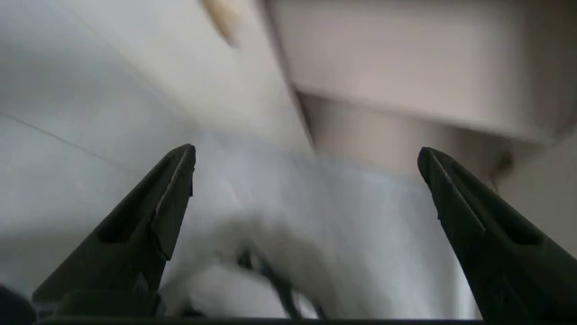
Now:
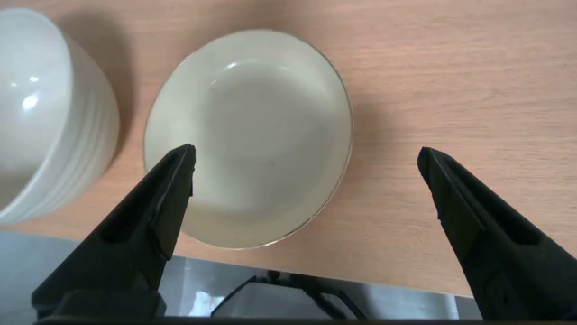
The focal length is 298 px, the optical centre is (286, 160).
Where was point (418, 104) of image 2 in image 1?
out of view
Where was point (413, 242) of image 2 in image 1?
out of view
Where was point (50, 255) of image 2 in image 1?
[42, 75]
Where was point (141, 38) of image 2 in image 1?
out of view
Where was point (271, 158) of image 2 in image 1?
out of view
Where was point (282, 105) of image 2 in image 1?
out of view
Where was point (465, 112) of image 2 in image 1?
out of view
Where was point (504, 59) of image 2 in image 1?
out of view
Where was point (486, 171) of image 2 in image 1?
out of view
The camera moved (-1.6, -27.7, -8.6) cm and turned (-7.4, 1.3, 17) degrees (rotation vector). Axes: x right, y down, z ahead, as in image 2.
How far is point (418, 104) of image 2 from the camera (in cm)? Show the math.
Match in image 1: out of view, so can't triangulate
Depth by eye: about 20.2 cm
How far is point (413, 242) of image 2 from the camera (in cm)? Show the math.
Match in image 1: out of view, so can't triangulate
Depth by eye: about 18.6 cm
